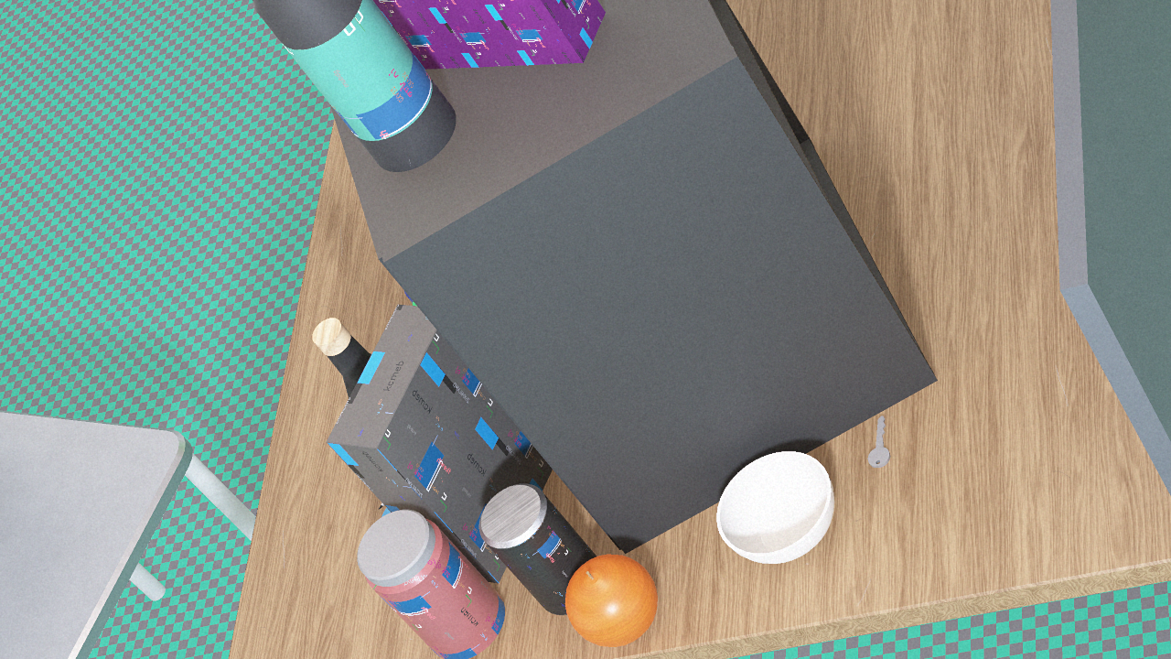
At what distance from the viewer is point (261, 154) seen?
14.740 ft

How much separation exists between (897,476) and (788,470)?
9.6 cm

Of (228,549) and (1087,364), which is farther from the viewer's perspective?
(228,549)

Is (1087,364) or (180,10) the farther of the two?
(180,10)

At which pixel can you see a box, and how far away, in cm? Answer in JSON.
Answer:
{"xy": [433, 437], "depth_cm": 228.9}

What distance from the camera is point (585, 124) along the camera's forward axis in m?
2.026

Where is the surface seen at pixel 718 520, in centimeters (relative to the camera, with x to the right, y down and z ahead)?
(11.5, 16.4, 225.0)

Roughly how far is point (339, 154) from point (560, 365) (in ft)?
2.559

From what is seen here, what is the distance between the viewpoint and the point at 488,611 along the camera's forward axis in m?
2.323

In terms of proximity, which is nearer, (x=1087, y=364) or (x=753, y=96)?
(x=753, y=96)

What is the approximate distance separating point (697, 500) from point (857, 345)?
20.7cm

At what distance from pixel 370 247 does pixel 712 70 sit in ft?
2.707

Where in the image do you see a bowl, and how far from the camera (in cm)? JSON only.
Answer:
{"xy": [777, 508], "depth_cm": 228.0}

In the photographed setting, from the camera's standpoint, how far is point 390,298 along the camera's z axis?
268.4 centimetres

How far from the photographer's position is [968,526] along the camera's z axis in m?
2.181

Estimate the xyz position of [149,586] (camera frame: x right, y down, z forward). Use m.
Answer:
(-0.655, 0.386, 3.925)

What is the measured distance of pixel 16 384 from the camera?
4.420 meters

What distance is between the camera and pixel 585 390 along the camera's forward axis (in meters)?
2.186

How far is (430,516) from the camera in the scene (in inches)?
90.93
